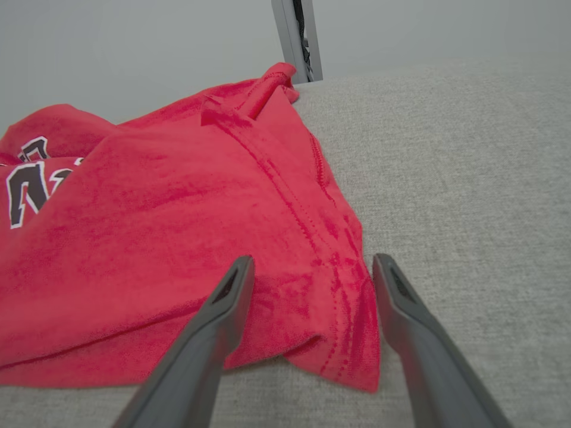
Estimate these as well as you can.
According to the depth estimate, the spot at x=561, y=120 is 162 mm from the camera.
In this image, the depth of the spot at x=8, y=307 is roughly 126 mm.
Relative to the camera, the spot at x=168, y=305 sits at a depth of 110 mm.
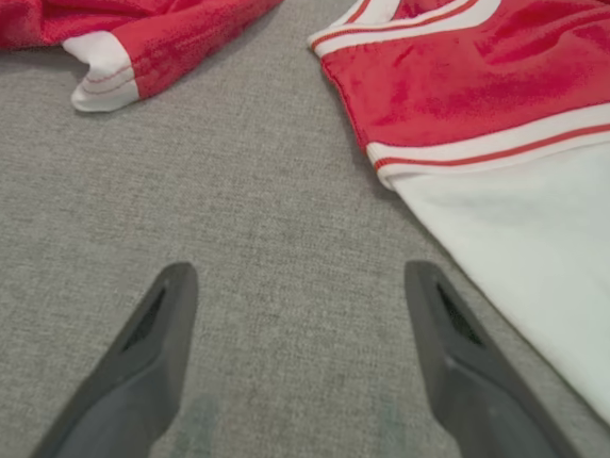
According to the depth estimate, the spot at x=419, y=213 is 168 mm from the camera.
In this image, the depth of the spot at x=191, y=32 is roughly 203 mm.
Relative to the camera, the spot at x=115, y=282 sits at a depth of 150 mm.
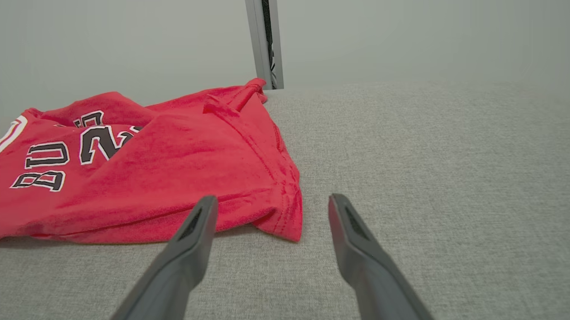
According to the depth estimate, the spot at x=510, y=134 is 268 mm from the camera.
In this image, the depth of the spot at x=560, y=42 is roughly 618 mm.
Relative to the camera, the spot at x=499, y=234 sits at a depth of 175 mm.
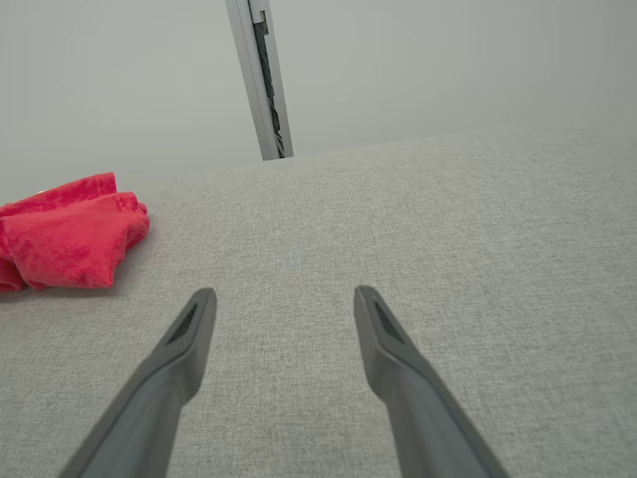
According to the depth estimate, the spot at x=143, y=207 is 290 mm from the camera.
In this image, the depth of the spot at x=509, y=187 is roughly 285 mm.
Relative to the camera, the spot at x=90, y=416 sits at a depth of 151 mm.
